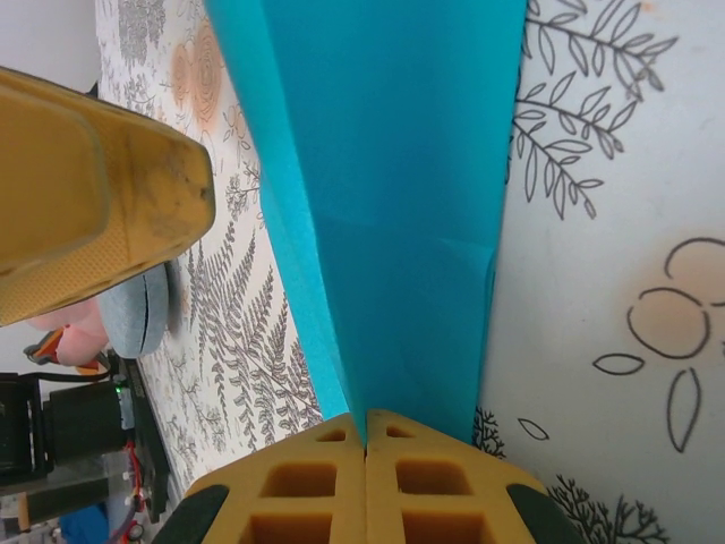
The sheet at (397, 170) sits 0.077 m from the camera.
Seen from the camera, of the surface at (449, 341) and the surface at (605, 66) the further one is the surface at (449, 341).
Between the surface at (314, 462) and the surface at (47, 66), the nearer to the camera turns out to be the surface at (314, 462).
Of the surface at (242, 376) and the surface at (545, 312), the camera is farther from the surface at (242, 376).
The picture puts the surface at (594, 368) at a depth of 0.066 m.
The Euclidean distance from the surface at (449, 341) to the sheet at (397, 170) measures 0.033 m.
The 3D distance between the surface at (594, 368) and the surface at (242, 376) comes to 0.150 m.
